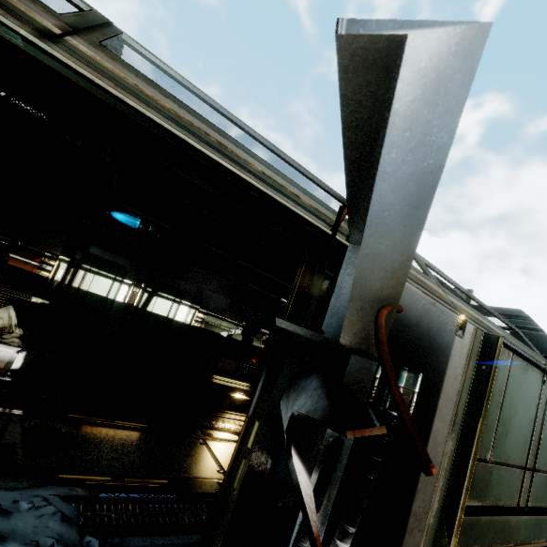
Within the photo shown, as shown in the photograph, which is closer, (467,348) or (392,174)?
(392,174)

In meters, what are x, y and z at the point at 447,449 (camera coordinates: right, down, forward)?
(1.45, 1.48, 2.51)

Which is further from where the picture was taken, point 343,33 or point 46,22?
point 46,22

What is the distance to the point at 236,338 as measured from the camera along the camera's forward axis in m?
10.5

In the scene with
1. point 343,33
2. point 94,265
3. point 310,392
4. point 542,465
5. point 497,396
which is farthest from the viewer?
point 94,265

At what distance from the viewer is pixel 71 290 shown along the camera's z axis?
26.1ft

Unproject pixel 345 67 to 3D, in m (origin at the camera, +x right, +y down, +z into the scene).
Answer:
(0.18, -0.50, 0.76)

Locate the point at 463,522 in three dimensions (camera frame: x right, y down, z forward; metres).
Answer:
(1.51, 1.99, 2.38)

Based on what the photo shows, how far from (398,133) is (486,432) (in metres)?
2.90

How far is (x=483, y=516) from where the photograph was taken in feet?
8.39

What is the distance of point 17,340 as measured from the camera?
20.7ft

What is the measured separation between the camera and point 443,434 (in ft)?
8.11

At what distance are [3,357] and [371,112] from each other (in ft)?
25.1

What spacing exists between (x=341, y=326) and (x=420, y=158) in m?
1.16

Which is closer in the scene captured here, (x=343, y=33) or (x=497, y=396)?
(x=343, y=33)

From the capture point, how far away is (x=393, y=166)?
0.72 metres

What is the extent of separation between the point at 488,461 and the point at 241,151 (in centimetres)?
322

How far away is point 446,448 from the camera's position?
250 centimetres

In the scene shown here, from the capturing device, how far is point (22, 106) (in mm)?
4891

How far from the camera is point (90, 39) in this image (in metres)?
1.59

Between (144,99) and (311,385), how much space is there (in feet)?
5.08

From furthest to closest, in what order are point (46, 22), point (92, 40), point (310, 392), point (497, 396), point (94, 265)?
point (94, 265)
point (497, 396)
point (92, 40)
point (46, 22)
point (310, 392)

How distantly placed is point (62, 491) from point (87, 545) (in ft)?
2.89
